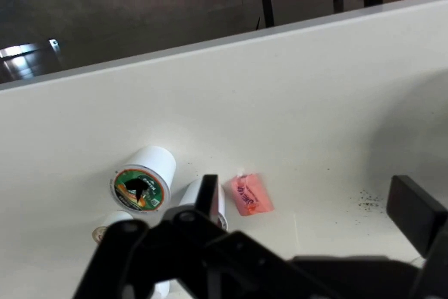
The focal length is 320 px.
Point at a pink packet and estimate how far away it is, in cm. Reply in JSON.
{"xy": [251, 195], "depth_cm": 29.2}
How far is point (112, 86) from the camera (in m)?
0.258
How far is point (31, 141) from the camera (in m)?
0.291
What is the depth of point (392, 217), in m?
0.156
